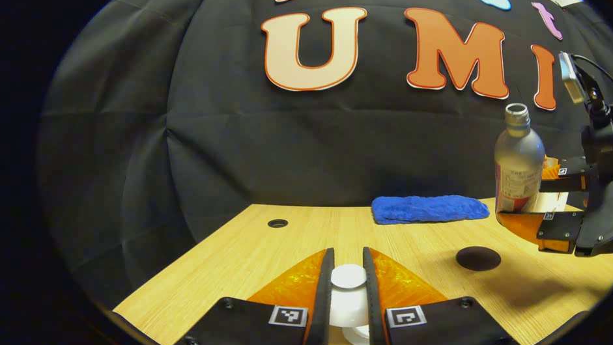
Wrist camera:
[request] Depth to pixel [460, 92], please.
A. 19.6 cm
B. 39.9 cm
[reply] B
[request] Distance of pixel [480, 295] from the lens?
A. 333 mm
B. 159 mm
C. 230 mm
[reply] B
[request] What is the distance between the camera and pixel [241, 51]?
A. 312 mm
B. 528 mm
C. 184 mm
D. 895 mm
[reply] B
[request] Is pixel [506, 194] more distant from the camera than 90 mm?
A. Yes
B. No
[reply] A
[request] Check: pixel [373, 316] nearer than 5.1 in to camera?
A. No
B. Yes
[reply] B
